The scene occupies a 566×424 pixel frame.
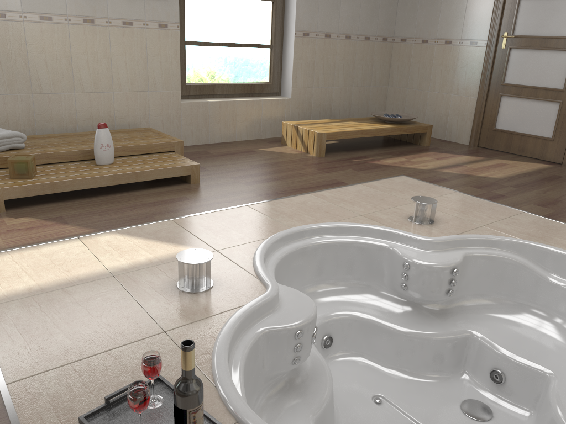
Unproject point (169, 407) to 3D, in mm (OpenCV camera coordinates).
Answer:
(-309, 536, 1342)

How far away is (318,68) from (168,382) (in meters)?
4.39

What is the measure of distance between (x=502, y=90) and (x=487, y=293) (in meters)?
2.96

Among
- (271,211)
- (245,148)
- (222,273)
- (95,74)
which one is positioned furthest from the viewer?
(245,148)

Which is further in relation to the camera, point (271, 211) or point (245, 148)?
point (245, 148)

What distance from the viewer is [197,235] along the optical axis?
2531mm

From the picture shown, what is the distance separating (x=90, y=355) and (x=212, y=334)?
39 cm

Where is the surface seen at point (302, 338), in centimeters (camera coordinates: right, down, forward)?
(7, 49, 191)

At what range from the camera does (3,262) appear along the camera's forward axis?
2.13 meters

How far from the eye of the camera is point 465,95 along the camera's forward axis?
17.1 ft

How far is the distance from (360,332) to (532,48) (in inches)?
138

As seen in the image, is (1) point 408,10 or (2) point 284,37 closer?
(2) point 284,37

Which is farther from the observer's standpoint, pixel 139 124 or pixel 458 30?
pixel 458 30

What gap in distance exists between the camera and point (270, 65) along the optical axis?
5.09 m

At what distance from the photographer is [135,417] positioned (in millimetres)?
1302

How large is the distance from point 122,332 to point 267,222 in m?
1.22

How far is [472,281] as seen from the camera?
2677mm

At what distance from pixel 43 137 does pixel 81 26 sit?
0.90 m

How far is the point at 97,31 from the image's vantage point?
3790 millimetres

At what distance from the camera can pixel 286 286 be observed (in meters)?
2.15

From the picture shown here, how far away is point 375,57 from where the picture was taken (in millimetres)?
5720

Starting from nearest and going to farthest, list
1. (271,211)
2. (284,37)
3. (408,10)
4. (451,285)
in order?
(451,285) < (271,211) < (284,37) < (408,10)

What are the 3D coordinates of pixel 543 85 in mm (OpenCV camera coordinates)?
(2442, -1186, 4603)
